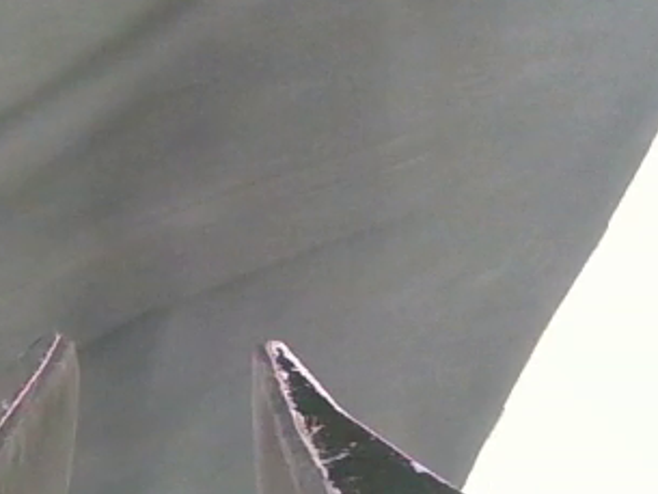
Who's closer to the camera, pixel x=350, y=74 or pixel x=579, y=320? pixel x=350, y=74
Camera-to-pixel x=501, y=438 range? 0.23 meters
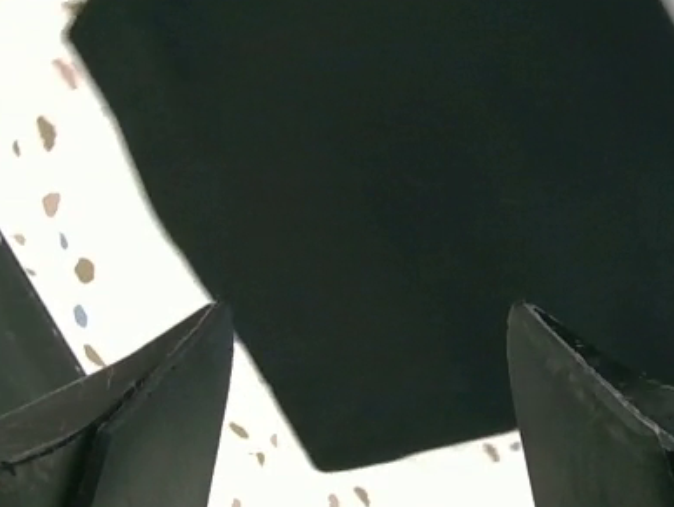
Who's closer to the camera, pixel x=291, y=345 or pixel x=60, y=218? pixel x=291, y=345
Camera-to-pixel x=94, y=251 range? 0.38 meters
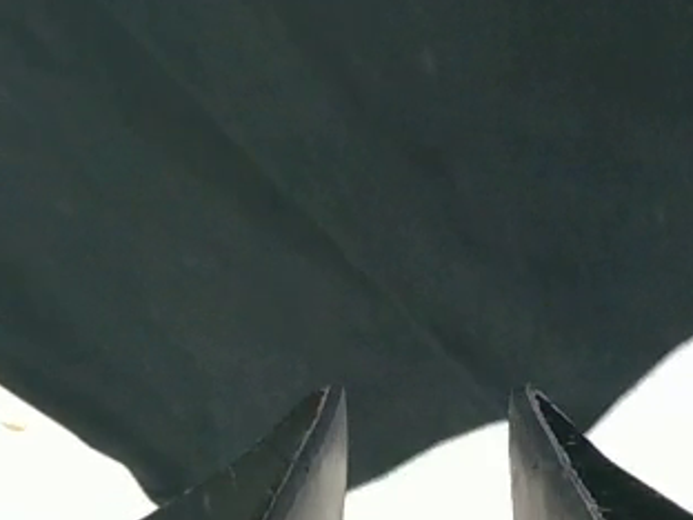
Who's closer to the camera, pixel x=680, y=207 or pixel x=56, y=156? pixel x=680, y=207
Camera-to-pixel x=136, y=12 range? 0.20 meters
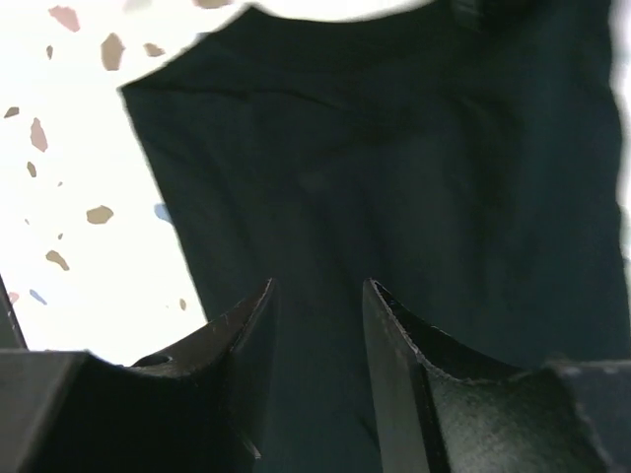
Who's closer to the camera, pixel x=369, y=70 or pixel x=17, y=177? pixel x=369, y=70
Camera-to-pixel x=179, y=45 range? 0.22 meters
